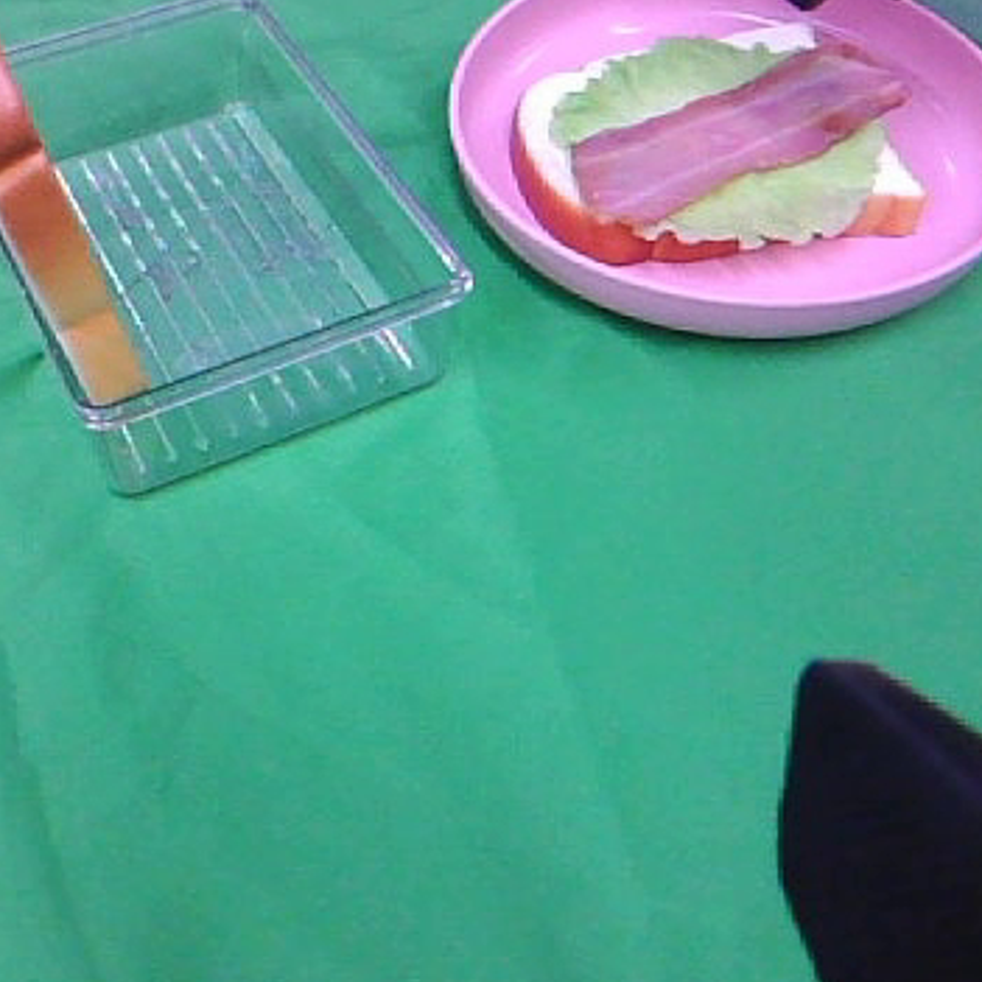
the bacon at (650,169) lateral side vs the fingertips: right
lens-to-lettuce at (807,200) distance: 49.3cm
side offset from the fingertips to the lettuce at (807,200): right: 17.7cm
